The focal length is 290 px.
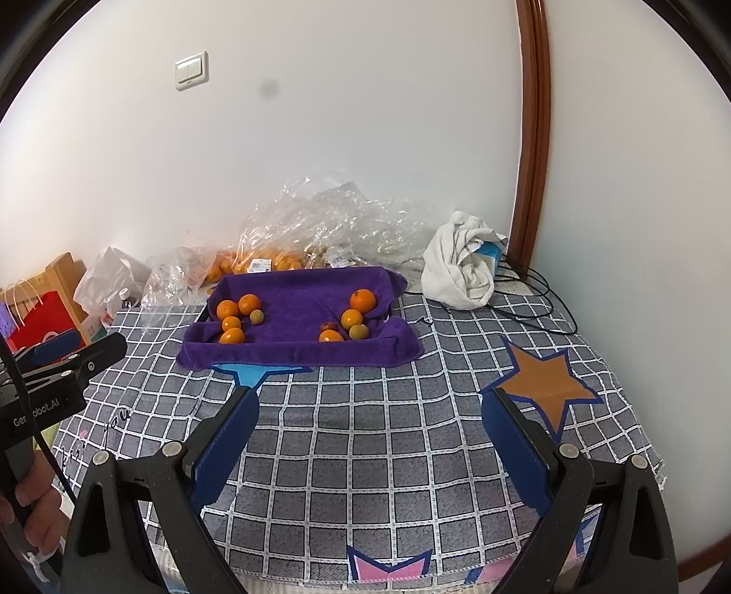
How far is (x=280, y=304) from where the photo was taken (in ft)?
1.688

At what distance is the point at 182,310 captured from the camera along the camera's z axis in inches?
19.77

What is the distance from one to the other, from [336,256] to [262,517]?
1.608 ft

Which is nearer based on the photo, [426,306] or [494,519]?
[494,519]

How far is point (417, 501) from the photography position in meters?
0.230

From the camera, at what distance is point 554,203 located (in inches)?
21.44

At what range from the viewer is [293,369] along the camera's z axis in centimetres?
39.3

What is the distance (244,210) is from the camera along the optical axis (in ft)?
2.101

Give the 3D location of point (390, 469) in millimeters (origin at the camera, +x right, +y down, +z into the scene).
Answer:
(26, 181, 263)

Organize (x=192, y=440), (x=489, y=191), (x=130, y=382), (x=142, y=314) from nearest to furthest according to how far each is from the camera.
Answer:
(x=192, y=440), (x=130, y=382), (x=142, y=314), (x=489, y=191)

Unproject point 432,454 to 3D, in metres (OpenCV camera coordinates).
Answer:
(0.073, 0.171, 0.271)

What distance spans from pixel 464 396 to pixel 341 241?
16.37 inches

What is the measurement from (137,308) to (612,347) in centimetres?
98.4

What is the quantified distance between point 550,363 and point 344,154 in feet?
1.918

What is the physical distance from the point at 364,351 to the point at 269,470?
201 millimetres

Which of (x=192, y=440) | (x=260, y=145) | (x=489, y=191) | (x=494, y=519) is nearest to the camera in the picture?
(x=192, y=440)

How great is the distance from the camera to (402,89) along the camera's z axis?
1.680 ft

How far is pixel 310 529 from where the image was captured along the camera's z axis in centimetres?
20.8

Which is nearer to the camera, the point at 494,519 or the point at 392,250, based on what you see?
the point at 494,519

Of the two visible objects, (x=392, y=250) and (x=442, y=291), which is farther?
(x=392, y=250)

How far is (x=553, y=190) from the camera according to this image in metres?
0.539

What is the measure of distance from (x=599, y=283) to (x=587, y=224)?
12.3 cm

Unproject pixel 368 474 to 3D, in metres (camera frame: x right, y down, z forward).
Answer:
(0.003, 0.185, 0.258)
